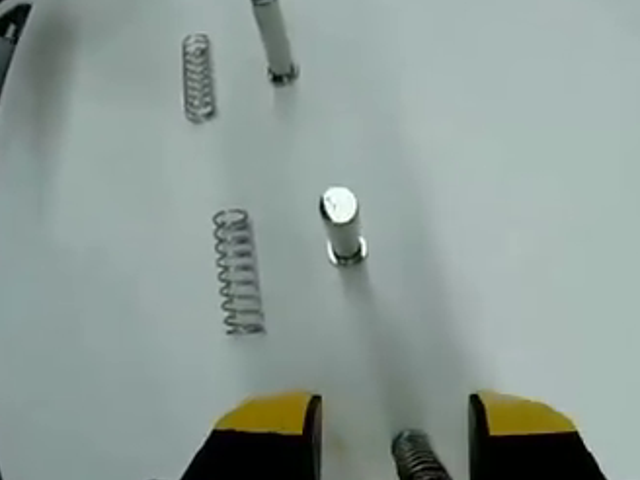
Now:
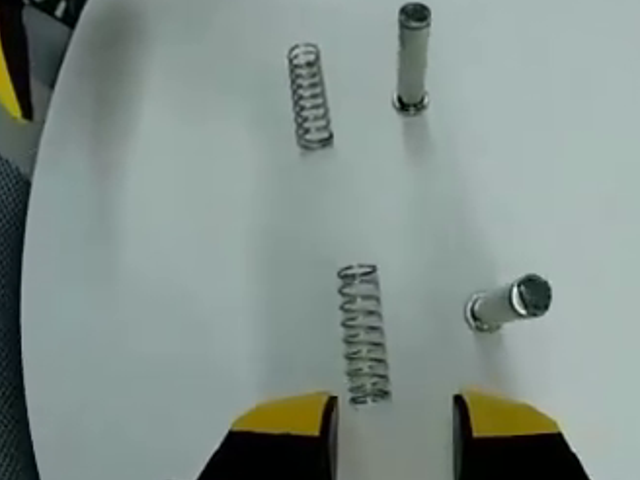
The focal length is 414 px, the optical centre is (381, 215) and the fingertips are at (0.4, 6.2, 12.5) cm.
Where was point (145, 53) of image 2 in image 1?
[78, 57]
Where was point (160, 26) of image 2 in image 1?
[92, 31]
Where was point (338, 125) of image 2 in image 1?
[226, 103]
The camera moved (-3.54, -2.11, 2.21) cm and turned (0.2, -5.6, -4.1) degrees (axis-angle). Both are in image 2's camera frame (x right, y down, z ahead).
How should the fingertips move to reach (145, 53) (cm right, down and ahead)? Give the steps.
Match in image 1: (78, 57)
Lens distortion: too large to triangulate
Depth by eye ≈ 20.3 cm
Right of the camera ≈ -14.0 cm
Down from the camera ≈ -9.6 cm
From the fingertips = (right, down, depth) − fingertips = (-14.0, -9.6, 20.3) − (0.4, 6.2, 12.5) = (-14.4, -15.8, 7.8) cm
Between the fingers? no
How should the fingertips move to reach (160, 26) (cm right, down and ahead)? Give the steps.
Match in image 1: (92, 31)
Lens distortion: too large to triangulate
Depth by eye ≈ 21.0 cm
Right of the camera ≈ -13.6 cm
Down from the camera ≈ -11.7 cm
From the fingertips = (right, down, depth) − fingertips = (-13.6, -11.7, 21.0) − (0.4, 6.2, 12.5) = (-14.0, -17.9, 8.5) cm
Between the fingers? no
